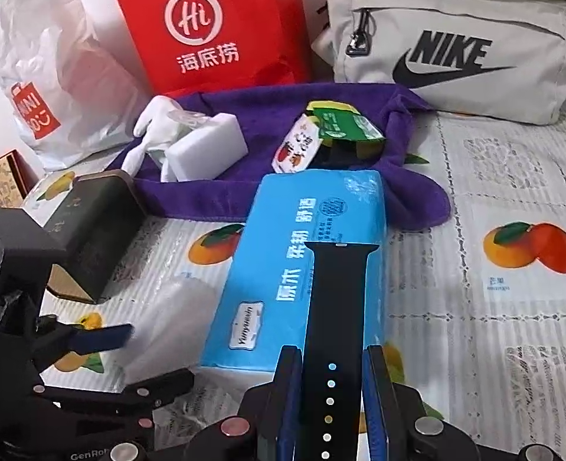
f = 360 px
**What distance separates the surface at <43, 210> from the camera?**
47.9 cm.

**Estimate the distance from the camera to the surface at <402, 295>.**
Its depth is about 23.4 cm.

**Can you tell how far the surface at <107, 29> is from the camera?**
53.5 cm from the camera.

